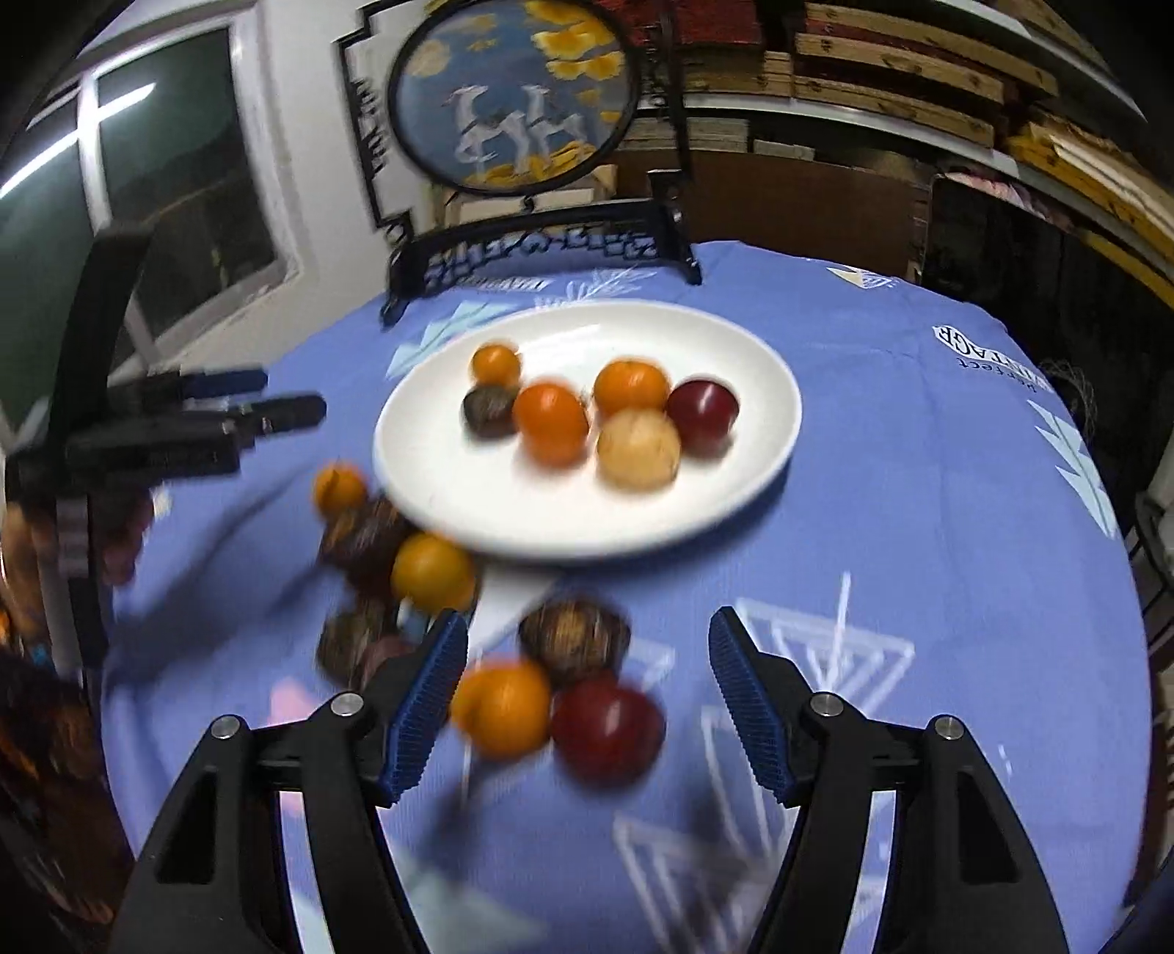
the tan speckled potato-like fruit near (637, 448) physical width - 1.6 inches
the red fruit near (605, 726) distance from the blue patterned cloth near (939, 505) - 8.7 inches
